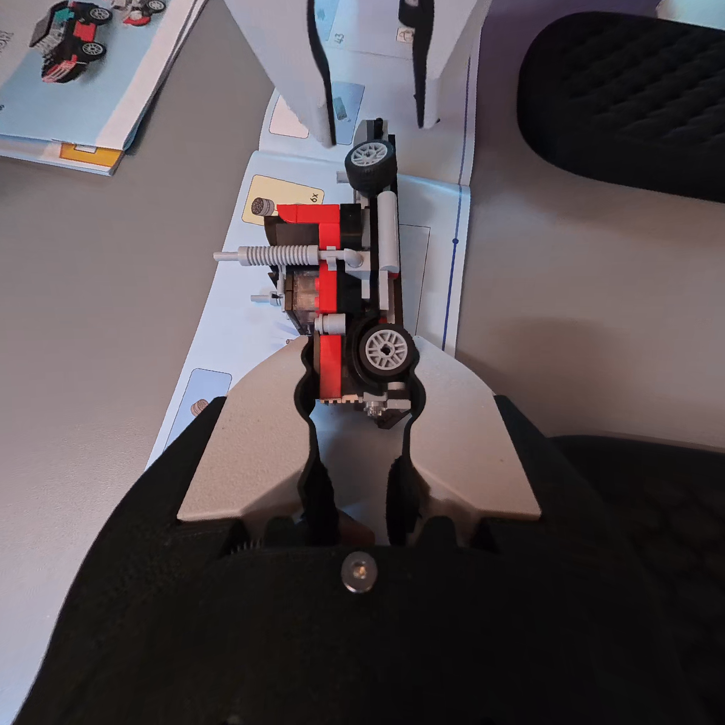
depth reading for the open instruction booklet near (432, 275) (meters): 0.16
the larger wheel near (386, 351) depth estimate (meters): 0.11
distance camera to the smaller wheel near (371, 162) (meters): 0.12
